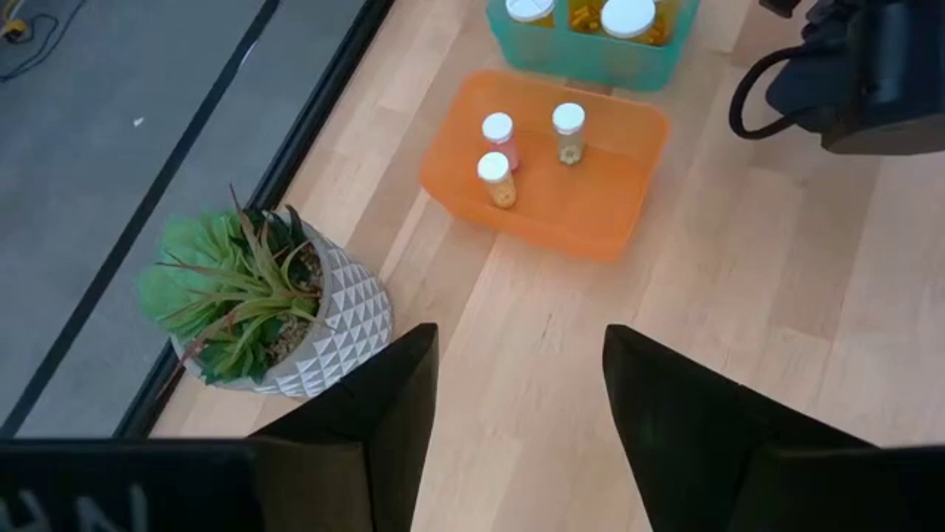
Is the round white cap at (x=496, y=124) at a distance of less than 20 cm from the tips of the gripper fingers?
1) Yes
2) No
2)

Determine if the orange bin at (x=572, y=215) is positioned left of the end effector.
1) Yes
2) No
2)

fingertips to the orange bin, forward component along the tool axis only?
1) 33.8 cm
2) 69.2 cm
1)

